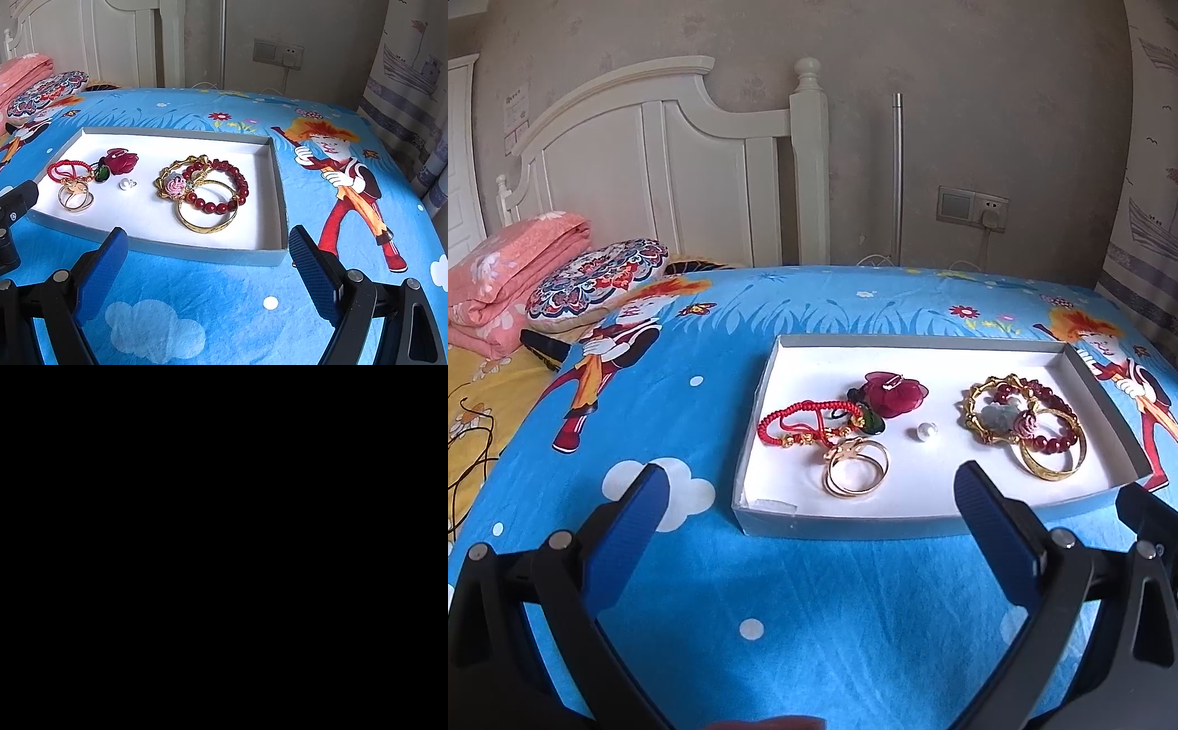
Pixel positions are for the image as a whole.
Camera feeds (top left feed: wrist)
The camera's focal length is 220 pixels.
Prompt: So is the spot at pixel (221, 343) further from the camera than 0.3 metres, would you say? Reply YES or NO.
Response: NO

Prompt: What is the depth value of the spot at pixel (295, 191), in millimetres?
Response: 268 millimetres from the camera.

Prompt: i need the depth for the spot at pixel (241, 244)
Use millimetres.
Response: The spot at pixel (241, 244) sits about 208 millimetres away.

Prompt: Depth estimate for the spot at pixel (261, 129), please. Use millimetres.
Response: 374 millimetres.

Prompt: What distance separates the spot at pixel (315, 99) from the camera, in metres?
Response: Roughly 0.742 metres.

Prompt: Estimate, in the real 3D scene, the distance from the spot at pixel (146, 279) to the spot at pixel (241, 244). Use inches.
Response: 3.7 inches or so.

